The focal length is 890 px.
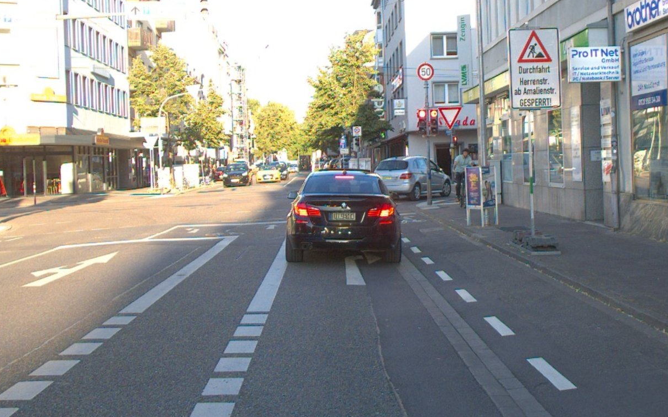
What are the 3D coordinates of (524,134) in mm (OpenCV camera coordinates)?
(5284, -1958, 24335)

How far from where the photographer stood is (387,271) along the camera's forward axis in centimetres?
1351

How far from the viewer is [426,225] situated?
21.6 metres

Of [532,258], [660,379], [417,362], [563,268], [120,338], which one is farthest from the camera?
[532,258]

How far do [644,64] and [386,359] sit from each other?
9858mm

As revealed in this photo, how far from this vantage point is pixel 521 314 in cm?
886

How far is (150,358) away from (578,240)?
373 inches

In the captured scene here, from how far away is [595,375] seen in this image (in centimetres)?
641

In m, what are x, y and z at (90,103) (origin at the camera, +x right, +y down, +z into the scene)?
(-14.75, -6.06, 54.57)

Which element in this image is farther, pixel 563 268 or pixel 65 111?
pixel 65 111

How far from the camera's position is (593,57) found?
1582 centimetres

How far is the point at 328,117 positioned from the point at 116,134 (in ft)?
47.9

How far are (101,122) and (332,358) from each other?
172ft

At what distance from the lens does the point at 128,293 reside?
36.4 feet

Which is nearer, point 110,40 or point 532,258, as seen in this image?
point 532,258

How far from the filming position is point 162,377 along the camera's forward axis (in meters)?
6.70

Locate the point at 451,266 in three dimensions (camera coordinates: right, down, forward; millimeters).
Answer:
(1788, 845, 13398)

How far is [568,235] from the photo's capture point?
635 inches

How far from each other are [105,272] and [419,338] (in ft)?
22.2

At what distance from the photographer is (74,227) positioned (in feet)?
82.9

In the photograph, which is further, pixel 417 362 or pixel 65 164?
pixel 65 164

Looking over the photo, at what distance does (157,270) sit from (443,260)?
4.46m

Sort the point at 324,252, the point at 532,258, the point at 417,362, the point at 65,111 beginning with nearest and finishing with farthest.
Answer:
the point at 417,362 < the point at 532,258 < the point at 324,252 < the point at 65,111
